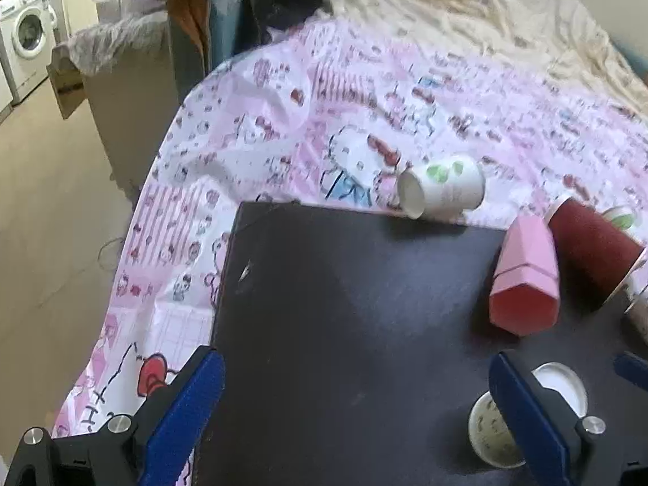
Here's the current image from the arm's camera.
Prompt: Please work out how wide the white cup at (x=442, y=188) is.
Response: 6.0 cm

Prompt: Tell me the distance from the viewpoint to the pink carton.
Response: 27.4 cm

